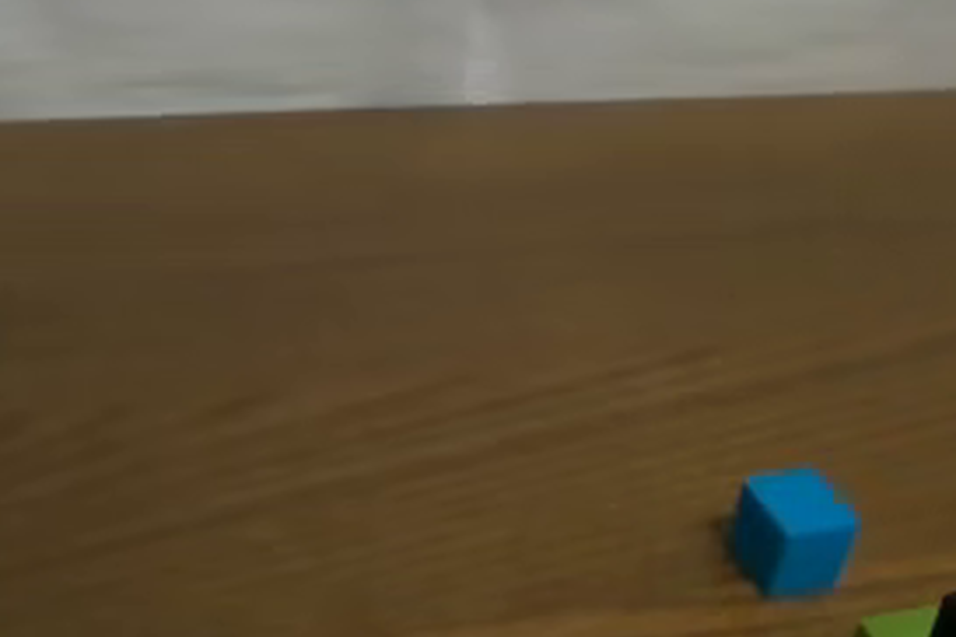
From this vantage point, how far off is the blue cube? In centimetres, please.
34.3
gripper aperture needed for the blue cube? In centimetres, please.
3.5
